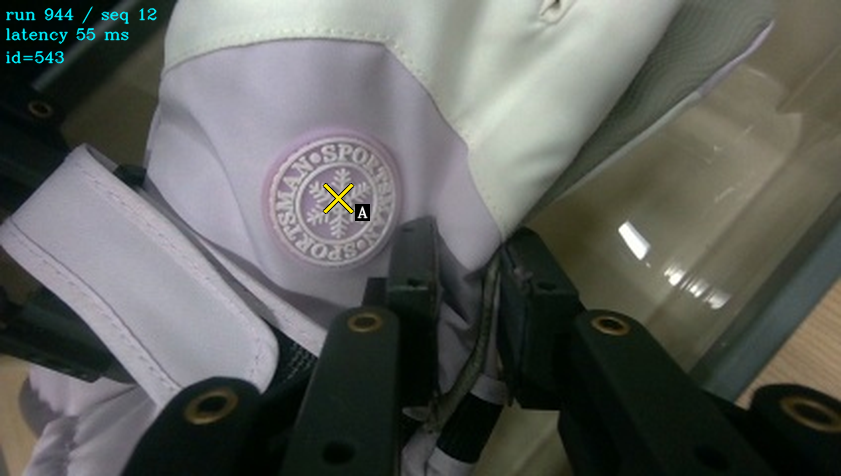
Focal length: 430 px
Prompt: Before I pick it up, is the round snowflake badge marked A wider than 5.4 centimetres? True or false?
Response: False

